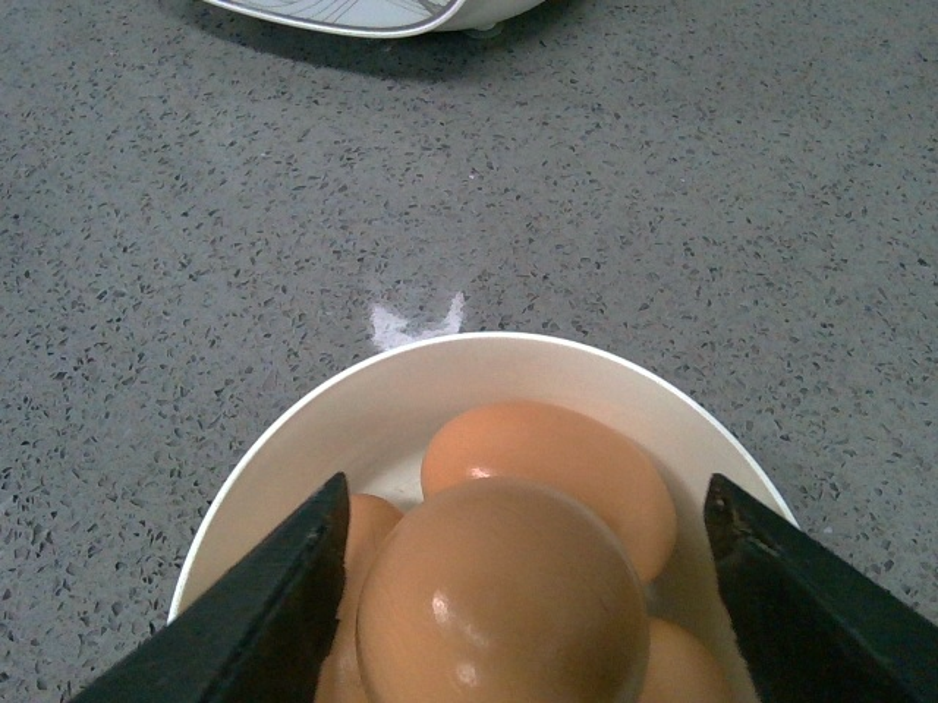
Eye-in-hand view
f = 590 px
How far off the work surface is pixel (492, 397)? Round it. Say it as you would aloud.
Four centimetres.

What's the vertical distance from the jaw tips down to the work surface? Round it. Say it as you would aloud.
Six centimetres.

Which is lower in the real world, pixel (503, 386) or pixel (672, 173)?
Pixel (672, 173).

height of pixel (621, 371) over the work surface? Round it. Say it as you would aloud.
Five centimetres.

